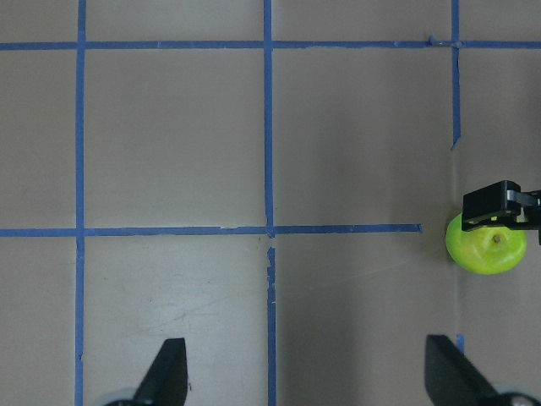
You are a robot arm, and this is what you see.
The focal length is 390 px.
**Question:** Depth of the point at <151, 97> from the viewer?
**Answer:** roughly 19.7 inches

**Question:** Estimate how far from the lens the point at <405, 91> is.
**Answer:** roughly 19.9 inches

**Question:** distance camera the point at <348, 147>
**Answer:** roughly 19.8 inches

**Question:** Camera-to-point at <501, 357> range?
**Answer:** roughly 19.6 inches

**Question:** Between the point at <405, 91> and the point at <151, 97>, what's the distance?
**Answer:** roughly 12.8 inches

